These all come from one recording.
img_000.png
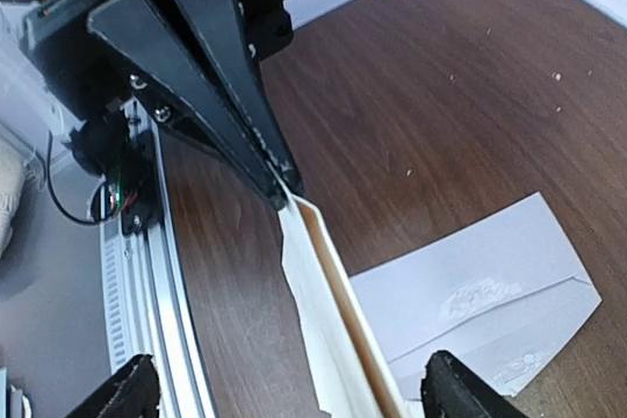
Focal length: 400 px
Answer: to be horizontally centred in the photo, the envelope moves left.
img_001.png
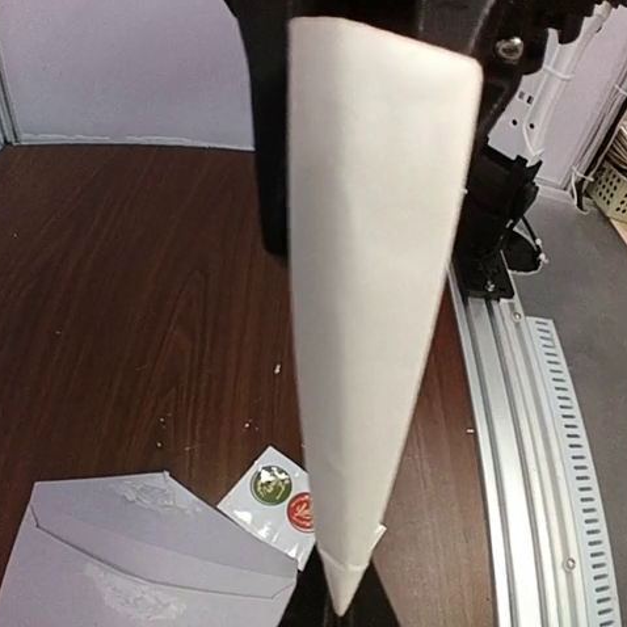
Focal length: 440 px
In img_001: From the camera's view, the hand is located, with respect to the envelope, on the right.
